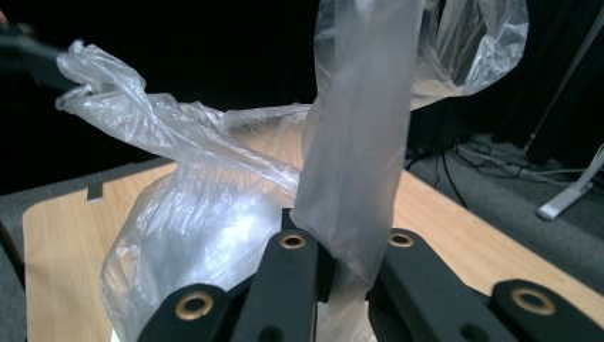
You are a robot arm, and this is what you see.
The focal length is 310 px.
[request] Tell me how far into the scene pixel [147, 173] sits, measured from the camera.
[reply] About 0.55 meters
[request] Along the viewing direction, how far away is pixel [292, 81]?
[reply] About 1.56 meters
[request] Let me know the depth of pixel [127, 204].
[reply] About 0.49 meters
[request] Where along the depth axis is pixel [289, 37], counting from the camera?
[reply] About 1.42 meters
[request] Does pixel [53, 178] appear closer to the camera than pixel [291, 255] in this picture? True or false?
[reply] False
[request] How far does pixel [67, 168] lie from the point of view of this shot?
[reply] About 1.38 meters
